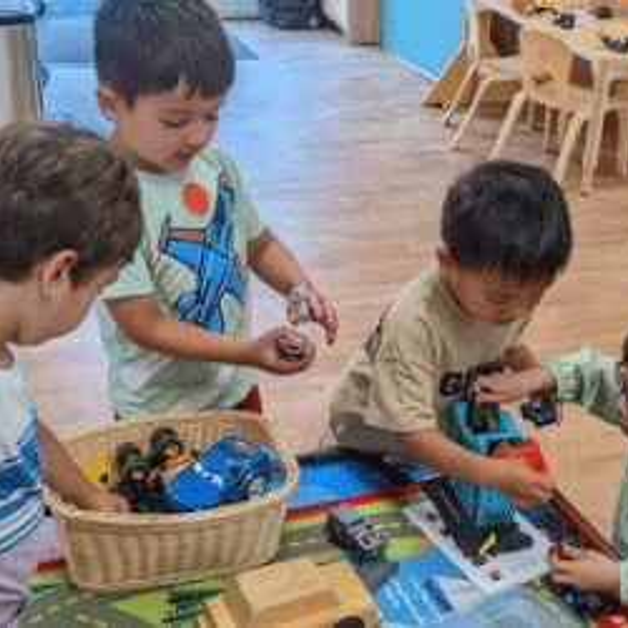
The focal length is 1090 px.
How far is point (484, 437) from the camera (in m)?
1.306
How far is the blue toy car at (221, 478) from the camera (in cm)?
124.8
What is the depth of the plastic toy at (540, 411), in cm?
141.6
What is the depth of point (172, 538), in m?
1.176
